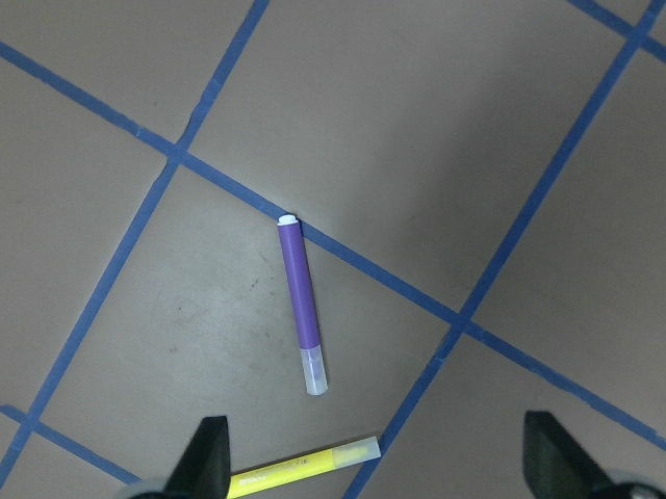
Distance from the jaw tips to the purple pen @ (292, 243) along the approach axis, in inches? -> Roughly 7.5 in
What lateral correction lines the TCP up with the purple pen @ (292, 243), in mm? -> Left 45 mm
